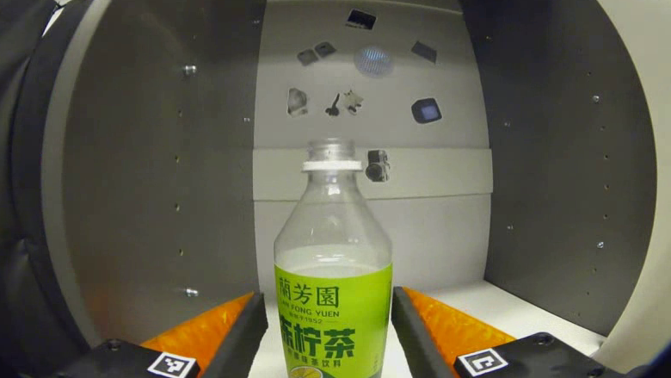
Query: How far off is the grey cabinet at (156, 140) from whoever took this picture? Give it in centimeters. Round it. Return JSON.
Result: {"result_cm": 13}
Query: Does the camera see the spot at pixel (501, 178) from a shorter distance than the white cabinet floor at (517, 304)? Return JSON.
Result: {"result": false}
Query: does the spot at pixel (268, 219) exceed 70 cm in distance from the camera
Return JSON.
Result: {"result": false}
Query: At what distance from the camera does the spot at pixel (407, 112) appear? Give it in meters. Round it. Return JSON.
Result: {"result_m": 0.39}
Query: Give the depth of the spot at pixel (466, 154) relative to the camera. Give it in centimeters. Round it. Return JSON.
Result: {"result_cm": 39}
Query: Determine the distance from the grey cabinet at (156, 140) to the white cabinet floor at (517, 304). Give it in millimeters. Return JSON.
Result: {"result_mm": 430}
